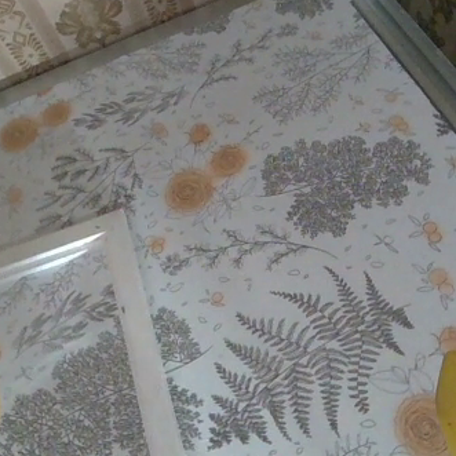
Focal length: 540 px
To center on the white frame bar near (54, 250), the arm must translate left.
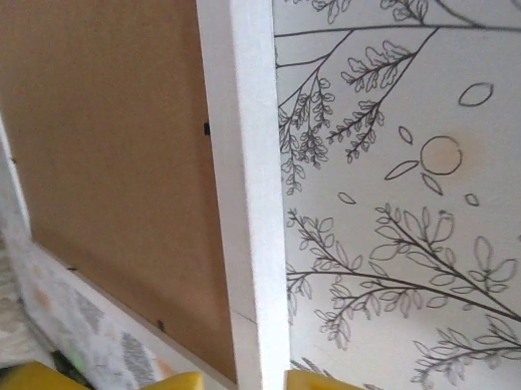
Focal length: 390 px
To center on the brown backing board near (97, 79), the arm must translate left.
